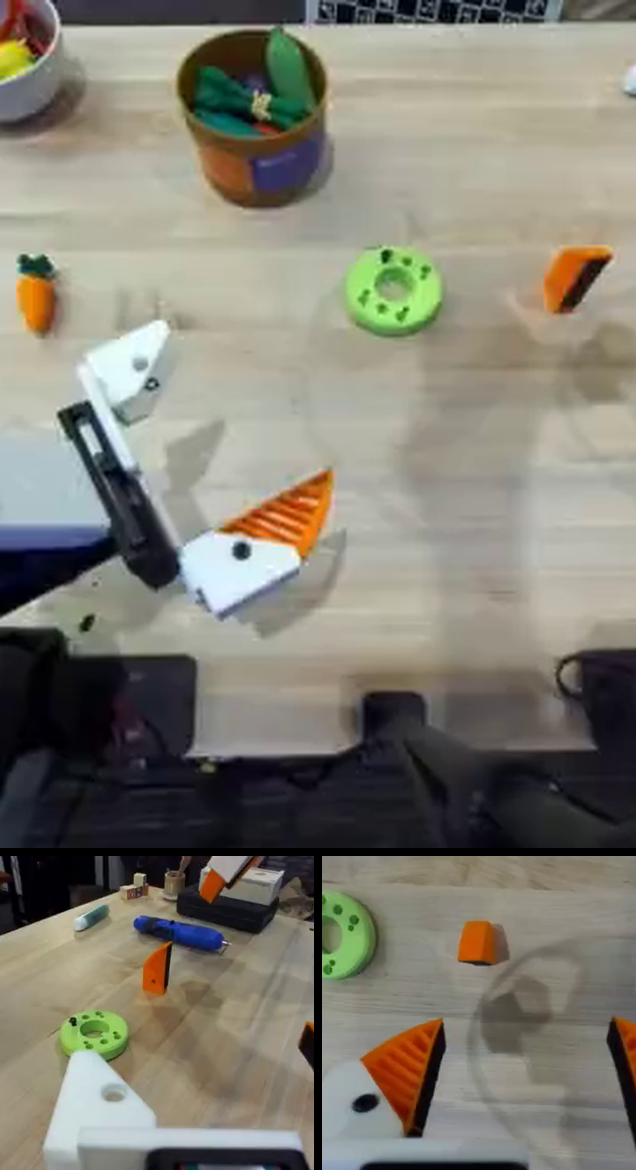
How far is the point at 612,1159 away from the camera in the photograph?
14.20 inches

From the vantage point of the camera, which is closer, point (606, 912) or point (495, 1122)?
point (606, 912)

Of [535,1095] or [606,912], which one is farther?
[535,1095]

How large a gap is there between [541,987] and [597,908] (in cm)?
9.9

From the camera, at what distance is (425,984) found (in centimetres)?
37.5

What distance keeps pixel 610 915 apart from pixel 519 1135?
0.832ft

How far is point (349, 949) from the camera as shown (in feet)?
1.19

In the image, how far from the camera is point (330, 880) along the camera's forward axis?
0.38 meters

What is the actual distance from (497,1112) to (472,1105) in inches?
1.09

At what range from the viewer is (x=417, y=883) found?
1.202 feet

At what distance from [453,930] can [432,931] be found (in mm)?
23

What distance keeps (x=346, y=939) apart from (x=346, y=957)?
0.02 meters

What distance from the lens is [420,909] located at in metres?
0.37

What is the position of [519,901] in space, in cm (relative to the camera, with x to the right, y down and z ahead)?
(4.2, -11.5, 35.1)

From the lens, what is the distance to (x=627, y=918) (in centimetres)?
33.5

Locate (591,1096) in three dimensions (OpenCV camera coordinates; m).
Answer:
(0.120, 0.090, 0.358)

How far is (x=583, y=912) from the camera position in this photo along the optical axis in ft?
1.12

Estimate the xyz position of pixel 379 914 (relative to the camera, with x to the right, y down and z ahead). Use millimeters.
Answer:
(-102, -103, 376)

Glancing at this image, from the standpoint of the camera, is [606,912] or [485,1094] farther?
[485,1094]

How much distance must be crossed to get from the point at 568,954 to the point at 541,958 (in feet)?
0.09

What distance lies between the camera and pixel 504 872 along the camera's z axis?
0.35m
